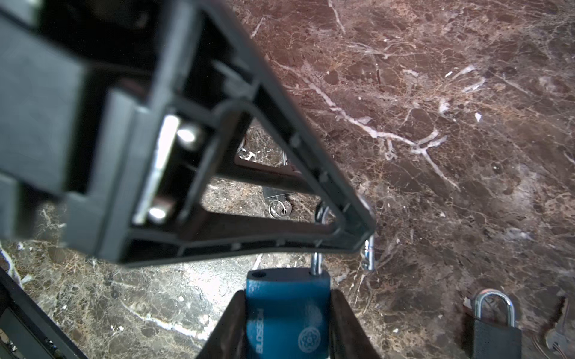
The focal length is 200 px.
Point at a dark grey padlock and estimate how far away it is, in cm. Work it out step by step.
Pixel: (496, 339)
Edge pixels: (473, 323), (514, 324)
Size in pixels = √((514 - 473)² + (324 - 323)²) = 41 px
Physical size ≈ 3.1 cm
Distance = focal length × physical size / size in pixels = 200 × 3.1 / 41 = 15.1 cm
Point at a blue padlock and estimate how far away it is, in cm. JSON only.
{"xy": [286, 293], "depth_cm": 7.6}
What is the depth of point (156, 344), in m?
0.20
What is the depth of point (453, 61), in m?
0.21
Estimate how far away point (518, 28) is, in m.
0.20
